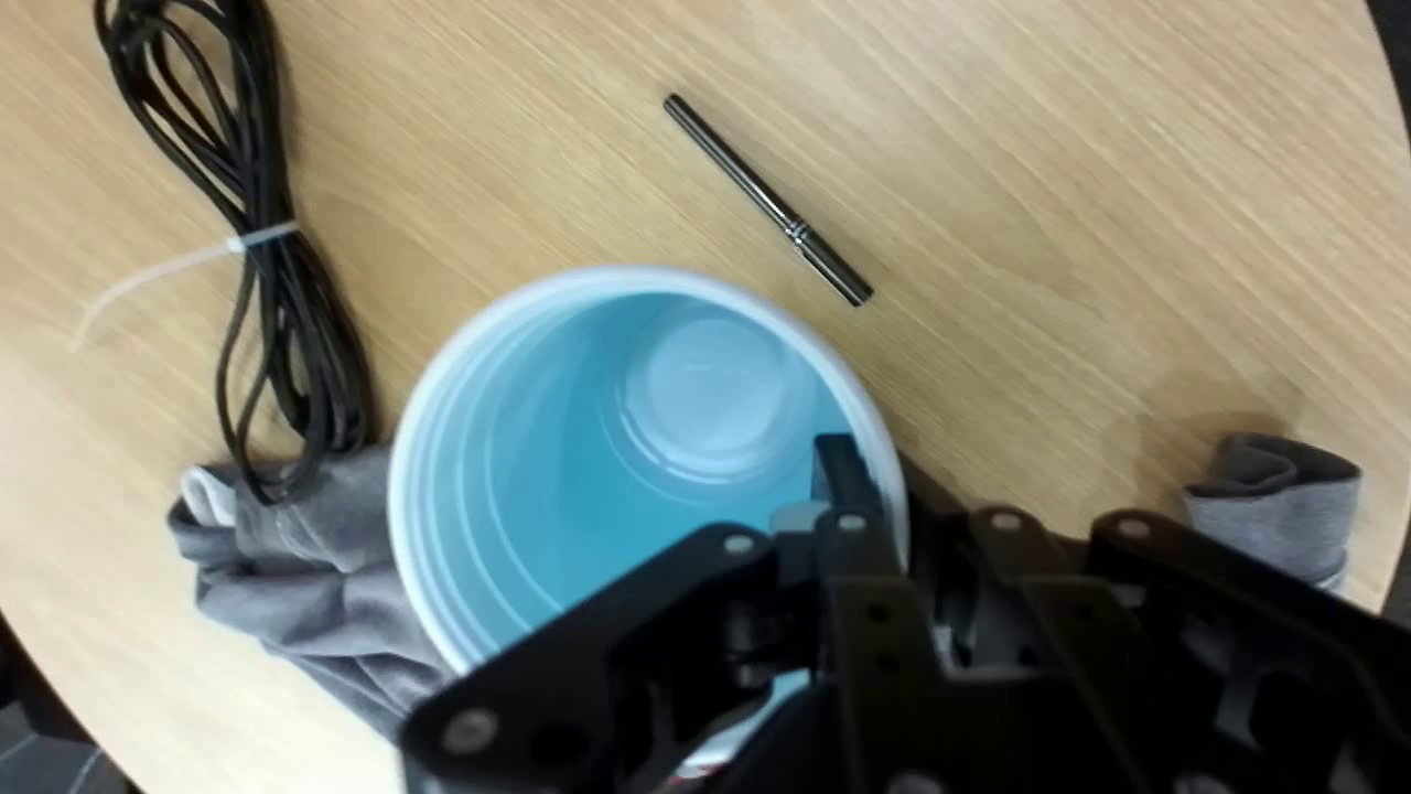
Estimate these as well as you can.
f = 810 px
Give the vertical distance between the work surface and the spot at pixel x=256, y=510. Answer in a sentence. It's 3.8 centimetres up.
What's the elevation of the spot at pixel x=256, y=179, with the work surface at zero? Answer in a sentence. Its height is 3.1 centimetres.
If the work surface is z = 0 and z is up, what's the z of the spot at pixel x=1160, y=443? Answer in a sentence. It's 0.0 centimetres up.
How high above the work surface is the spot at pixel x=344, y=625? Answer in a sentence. Its height is 3.8 centimetres.
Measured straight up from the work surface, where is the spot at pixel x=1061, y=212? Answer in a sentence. It's 0.0 centimetres up.
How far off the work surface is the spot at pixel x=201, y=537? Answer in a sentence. It's 3.9 centimetres up.
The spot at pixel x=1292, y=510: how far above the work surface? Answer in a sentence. It's 3.9 centimetres up.
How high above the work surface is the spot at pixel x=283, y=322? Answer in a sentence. It's 2.0 centimetres up.
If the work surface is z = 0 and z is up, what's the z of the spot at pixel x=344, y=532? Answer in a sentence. Its height is 3.5 centimetres.
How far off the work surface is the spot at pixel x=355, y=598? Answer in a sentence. Its height is 3.9 centimetres.
